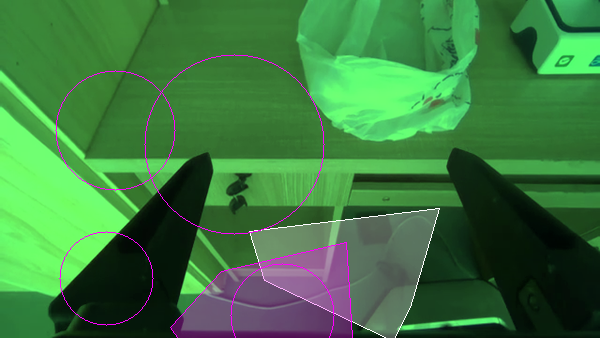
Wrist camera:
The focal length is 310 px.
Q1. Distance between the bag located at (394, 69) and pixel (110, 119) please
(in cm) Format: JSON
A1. {"answer_cm": 34.4}

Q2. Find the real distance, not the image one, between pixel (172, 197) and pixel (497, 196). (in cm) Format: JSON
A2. {"answer_cm": 10.0}

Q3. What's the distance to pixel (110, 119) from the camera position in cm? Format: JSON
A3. {"answer_cm": 38.8}

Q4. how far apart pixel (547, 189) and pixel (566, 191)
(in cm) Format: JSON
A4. {"answer_cm": 2.4}

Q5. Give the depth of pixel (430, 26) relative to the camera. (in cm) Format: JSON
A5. {"answer_cm": 44.4}

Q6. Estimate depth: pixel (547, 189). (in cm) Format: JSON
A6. {"answer_cm": 43.6}

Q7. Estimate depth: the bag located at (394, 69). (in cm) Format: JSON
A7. {"answer_cm": 30.8}

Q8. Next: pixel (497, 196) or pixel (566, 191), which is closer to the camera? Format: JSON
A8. {"answer": "pixel (497, 196)"}

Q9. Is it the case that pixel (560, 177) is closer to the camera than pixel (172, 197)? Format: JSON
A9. {"answer": false}

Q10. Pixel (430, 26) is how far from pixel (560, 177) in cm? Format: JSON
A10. {"answer_cm": 28.4}

